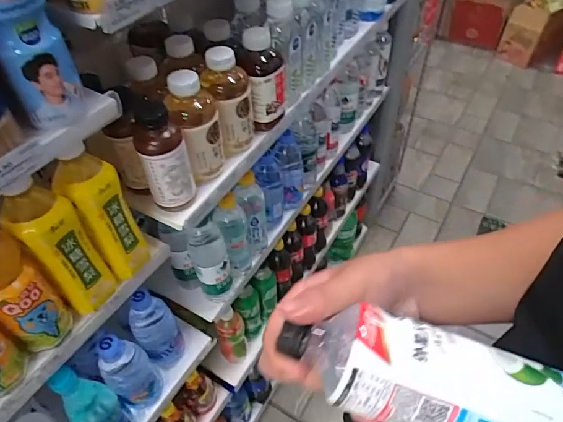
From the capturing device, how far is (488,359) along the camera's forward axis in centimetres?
25.3

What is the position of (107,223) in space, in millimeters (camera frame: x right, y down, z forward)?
(-206, 15, 493)

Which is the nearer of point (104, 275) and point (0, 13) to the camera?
point (0, 13)

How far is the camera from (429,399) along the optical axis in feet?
0.769

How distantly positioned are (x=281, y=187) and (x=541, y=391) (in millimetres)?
679

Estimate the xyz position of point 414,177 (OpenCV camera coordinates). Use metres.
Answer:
(0.675, -0.171, 2.100)

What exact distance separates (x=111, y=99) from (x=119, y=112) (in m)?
0.015

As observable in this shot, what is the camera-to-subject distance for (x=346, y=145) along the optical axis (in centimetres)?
114.9

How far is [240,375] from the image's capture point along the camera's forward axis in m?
1.020

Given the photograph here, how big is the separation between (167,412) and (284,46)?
0.740 metres

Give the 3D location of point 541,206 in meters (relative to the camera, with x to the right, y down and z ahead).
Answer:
(1.229, -0.022, 1.958)

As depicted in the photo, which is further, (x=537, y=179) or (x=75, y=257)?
(x=537, y=179)

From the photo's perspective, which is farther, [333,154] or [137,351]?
[333,154]

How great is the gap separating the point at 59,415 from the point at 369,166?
3.739ft

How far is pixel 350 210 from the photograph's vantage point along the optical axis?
1.403m

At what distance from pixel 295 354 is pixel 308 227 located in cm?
83.4

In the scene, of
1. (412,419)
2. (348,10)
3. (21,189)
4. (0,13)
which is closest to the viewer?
(412,419)

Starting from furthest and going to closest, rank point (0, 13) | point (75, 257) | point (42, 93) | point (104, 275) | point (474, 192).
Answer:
point (474, 192) → point (104, 275) → point (75, 257) → point (42, 93) → point (0, 13)

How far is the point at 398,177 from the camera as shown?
2057 mm

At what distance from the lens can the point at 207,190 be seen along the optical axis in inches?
23.43

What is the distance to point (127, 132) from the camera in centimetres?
52.7

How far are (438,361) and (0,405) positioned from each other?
1.539 ft

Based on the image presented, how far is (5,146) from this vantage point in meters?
0.351
